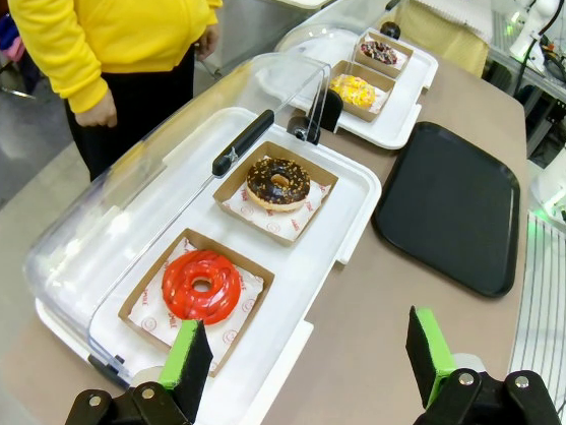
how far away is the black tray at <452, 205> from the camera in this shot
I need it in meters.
0.599
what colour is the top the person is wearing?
the person's top is yellow.
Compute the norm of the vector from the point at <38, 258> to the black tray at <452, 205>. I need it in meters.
0.608
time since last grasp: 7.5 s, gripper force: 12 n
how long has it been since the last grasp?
7.5 s
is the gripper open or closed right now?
the gripper is open.
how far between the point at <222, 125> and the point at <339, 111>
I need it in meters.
0.326
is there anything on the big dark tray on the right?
no, the tray is empty.
